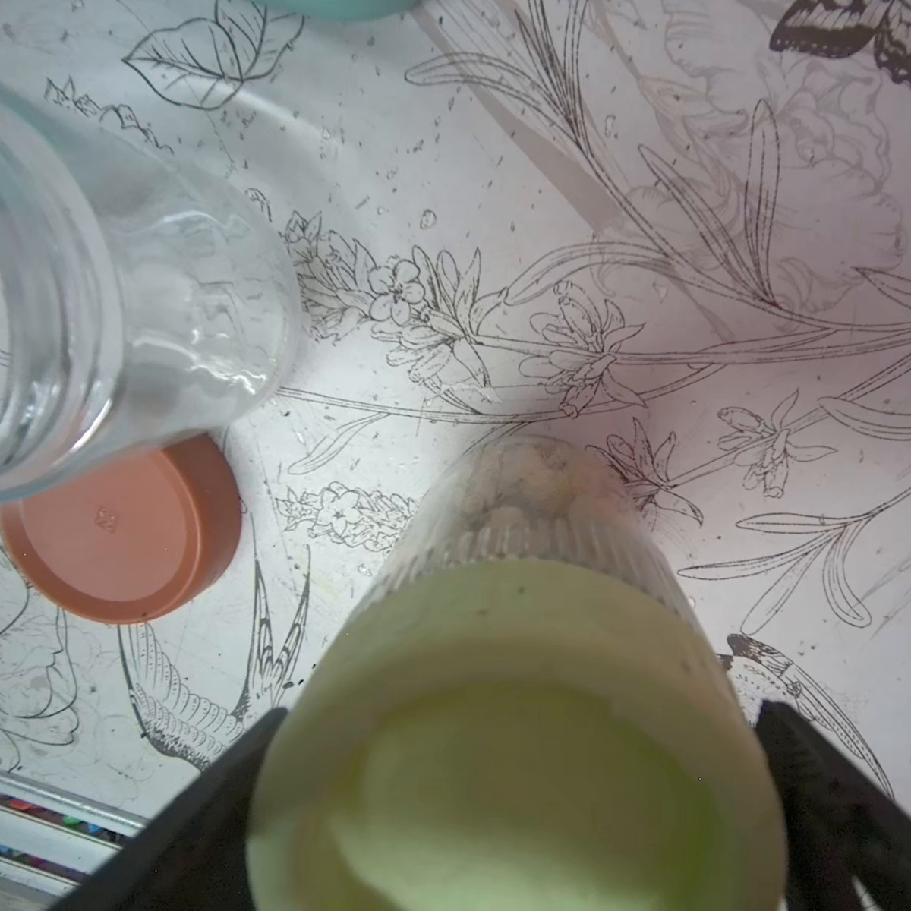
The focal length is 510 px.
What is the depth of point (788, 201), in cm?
17.9
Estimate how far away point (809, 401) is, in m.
0.194
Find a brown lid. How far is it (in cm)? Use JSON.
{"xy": [122, 542], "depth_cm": 19.6}
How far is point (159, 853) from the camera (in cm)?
6.4
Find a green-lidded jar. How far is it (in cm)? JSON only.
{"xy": [517, 754], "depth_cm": 7.1}
